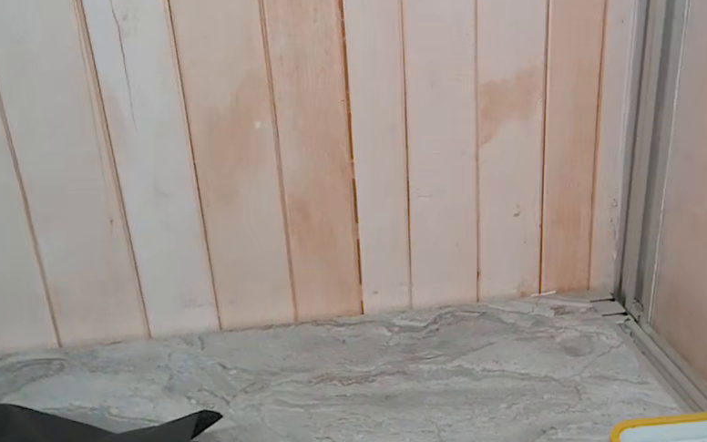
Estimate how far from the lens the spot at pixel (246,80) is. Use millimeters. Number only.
557
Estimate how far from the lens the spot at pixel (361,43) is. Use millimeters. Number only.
547
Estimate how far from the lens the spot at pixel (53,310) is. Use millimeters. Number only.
605
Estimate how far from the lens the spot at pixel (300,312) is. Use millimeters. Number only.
605
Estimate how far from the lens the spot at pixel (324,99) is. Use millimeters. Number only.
559
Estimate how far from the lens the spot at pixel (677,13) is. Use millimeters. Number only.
506
